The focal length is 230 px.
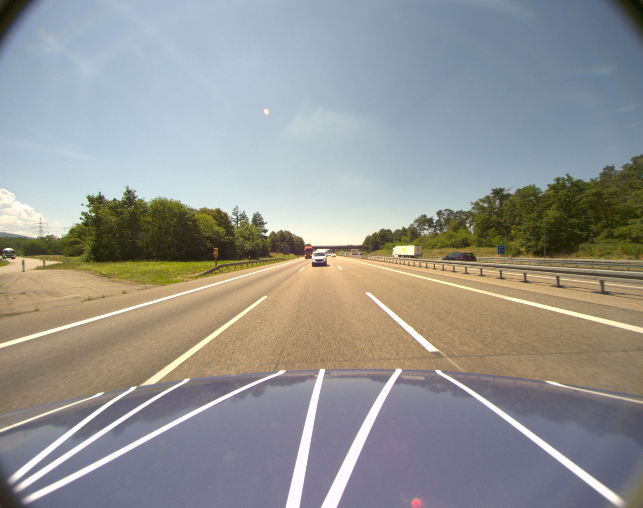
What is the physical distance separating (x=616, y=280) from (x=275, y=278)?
47.7 ft

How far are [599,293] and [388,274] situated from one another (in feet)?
29.2

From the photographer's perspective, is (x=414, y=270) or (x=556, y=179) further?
(x=556, y=179)

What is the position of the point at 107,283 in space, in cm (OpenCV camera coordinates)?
(-1315, 164, 1378)

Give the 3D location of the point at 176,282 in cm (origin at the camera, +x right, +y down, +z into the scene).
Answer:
(-894, 161, 1384)

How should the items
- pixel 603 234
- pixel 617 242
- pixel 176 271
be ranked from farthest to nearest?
pixel 603 234 → pixel 617 242 → pixel 176 271

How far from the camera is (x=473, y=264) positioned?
1240 centimetres

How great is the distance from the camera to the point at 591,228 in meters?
51.3

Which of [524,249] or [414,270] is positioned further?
[524,249]

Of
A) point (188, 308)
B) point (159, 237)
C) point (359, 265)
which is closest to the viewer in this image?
point (188, 308)

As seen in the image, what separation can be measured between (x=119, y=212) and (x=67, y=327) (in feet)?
110

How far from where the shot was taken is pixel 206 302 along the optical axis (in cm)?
821

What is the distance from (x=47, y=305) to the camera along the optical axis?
329 inches

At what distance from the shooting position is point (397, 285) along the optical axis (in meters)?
10.3

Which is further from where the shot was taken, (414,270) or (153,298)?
(414,270)

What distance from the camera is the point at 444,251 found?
70.4 m

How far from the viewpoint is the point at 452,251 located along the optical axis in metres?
66.4

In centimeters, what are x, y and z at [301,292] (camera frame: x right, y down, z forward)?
(-94, 155, 980)

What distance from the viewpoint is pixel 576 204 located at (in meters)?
46.5

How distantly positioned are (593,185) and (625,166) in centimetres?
492

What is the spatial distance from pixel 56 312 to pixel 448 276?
1650 cm

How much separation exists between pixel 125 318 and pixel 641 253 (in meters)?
58.4

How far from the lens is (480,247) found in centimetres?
5832
